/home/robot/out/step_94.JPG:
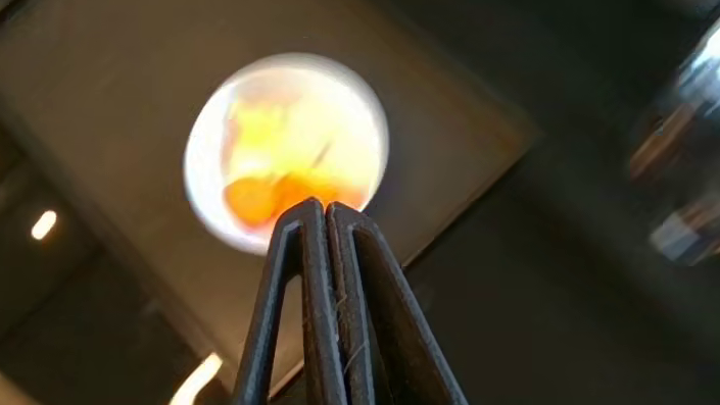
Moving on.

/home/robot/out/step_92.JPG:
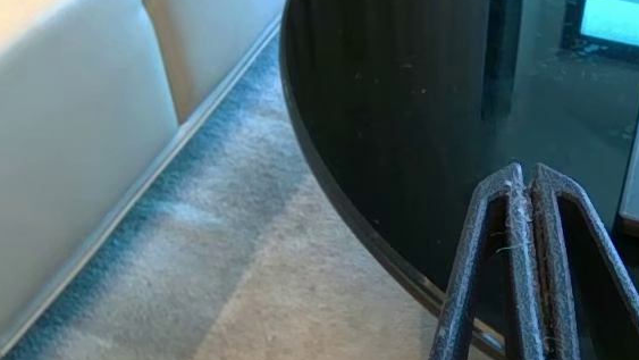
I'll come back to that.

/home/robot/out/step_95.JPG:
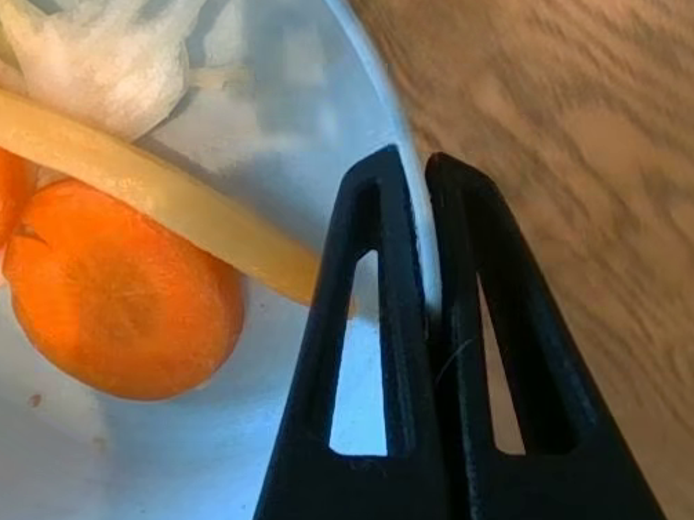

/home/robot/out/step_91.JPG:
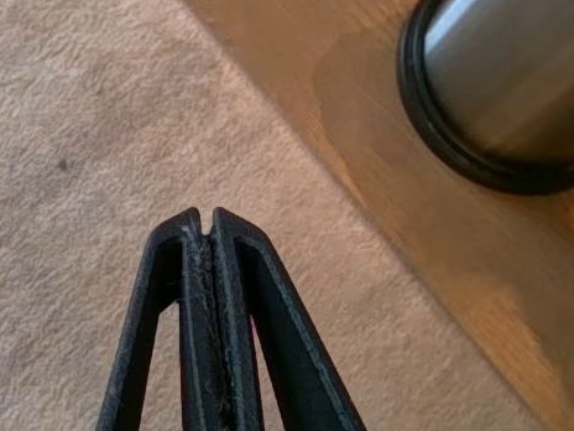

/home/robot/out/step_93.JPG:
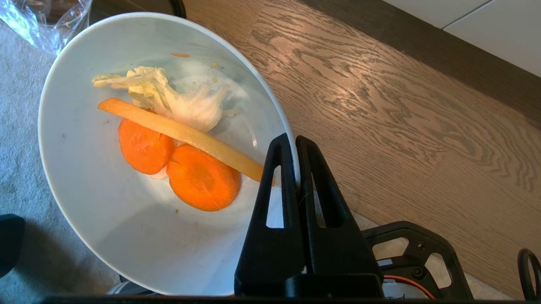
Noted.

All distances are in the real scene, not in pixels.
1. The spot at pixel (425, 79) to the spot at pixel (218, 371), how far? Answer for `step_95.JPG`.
425 mm
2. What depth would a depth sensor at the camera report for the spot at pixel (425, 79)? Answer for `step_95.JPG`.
563 mm
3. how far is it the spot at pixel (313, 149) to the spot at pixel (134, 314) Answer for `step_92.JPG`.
579 mm
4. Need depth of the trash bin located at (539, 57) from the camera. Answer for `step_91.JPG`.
664 mm
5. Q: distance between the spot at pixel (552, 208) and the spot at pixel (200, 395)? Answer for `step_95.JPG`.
456 mm
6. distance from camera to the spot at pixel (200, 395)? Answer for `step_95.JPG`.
170 mm
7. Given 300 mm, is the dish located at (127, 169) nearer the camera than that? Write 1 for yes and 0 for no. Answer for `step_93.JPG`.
1
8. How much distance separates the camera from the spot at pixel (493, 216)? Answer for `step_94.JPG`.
426 mm
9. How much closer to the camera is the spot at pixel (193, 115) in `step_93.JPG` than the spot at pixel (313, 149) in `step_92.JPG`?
410 mm
